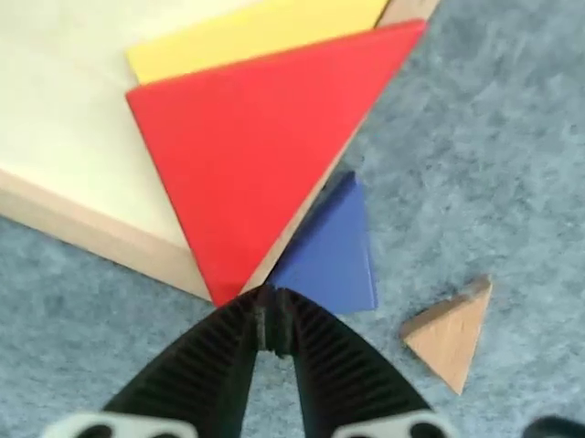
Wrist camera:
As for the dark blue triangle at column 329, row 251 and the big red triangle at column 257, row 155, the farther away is the dark blue triangle.
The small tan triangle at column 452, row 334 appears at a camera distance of 14 centimeters.
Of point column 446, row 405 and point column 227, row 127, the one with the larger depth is point column 446, row 405.
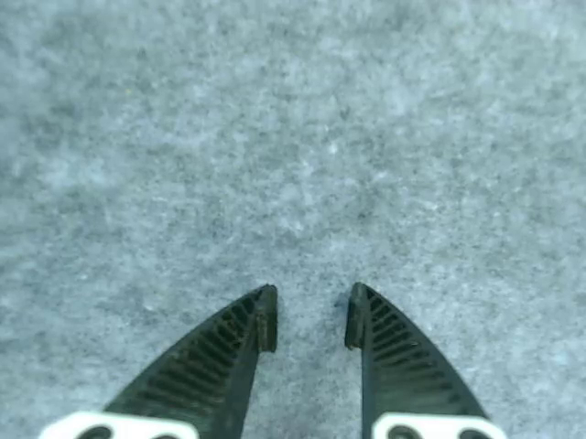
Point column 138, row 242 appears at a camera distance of 12 centimeters.
